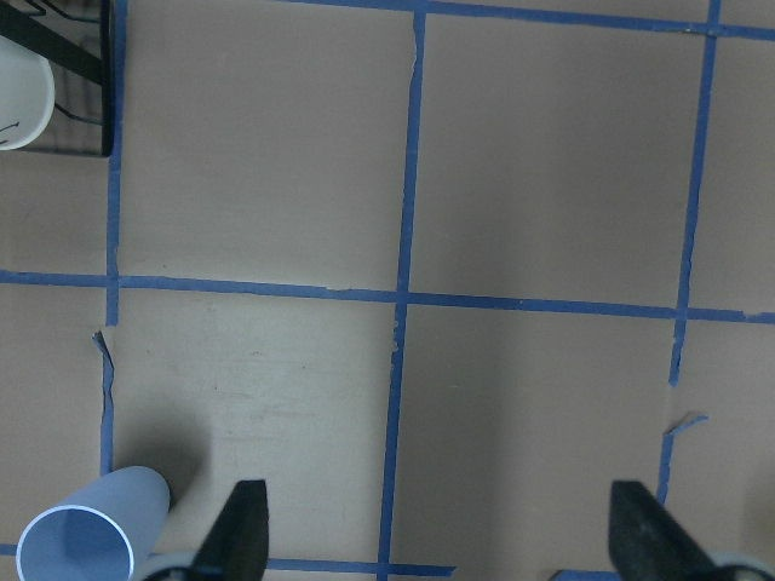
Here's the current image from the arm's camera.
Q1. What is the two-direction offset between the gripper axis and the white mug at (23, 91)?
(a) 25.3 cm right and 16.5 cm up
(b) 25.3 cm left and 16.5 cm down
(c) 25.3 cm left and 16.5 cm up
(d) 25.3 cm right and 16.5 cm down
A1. (c) 25.3 cm left and 16.5 cm up

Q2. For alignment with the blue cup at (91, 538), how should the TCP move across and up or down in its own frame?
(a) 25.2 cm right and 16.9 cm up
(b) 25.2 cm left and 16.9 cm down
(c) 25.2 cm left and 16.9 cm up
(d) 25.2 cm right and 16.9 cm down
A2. (b) 25.2 cm left and 16.9 cm down

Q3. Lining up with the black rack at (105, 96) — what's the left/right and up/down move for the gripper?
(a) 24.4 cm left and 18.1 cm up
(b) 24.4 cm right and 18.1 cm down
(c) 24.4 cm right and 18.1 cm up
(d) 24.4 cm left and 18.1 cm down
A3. (a) 24.4 cm left and 18.1 cm up

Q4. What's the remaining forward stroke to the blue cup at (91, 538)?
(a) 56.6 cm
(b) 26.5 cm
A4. (b) 26.5 cm

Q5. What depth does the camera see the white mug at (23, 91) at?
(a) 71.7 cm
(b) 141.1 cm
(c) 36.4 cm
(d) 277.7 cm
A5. (c) 36.4 cm

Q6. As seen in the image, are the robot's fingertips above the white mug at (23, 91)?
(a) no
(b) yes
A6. (a) no

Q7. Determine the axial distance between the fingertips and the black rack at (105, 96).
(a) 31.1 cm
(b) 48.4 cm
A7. (a) 31.1 cm

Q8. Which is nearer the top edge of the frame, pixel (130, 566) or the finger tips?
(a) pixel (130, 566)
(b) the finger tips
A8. (b) the finger tips

